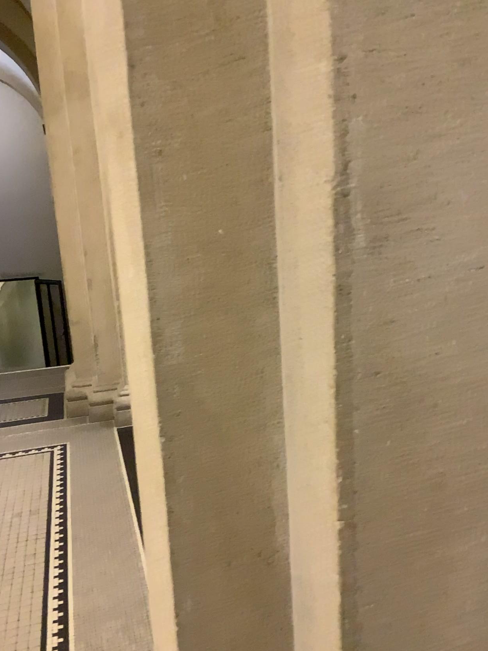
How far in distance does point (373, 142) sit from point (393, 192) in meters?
0.06

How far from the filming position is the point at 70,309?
4.73 m

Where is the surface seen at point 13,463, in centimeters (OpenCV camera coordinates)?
(-144, 86, 390)

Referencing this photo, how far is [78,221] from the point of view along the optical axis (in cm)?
450

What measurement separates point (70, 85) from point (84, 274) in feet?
4.30

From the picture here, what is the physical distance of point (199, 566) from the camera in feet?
3.02

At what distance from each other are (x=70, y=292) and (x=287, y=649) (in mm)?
4029

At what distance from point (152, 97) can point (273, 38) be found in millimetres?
167

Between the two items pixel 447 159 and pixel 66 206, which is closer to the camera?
pixel 447 159

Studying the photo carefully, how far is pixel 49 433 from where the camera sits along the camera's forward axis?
4349mm

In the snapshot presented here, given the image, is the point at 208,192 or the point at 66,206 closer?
the point at 208,192

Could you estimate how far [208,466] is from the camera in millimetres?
891

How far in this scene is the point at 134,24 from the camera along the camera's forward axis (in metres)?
0.76

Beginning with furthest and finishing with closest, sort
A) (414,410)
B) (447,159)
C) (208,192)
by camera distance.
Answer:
1. (208,192)
2. (414,410)
3. (447,159)

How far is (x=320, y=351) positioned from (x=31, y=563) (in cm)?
249

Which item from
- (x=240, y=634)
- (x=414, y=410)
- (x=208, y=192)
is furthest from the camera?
(x=240, y=634)

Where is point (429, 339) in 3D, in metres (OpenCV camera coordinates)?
(0.22, 0.02, 0.74)

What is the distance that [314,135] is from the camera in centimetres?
70

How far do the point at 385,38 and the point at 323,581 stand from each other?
0.67 m

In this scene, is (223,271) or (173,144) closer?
(173,144)

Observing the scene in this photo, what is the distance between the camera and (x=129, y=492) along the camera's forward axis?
11.2 ft

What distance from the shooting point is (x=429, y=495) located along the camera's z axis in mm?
789

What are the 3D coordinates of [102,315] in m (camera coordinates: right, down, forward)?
(-1.04, -0.07, 4.59)
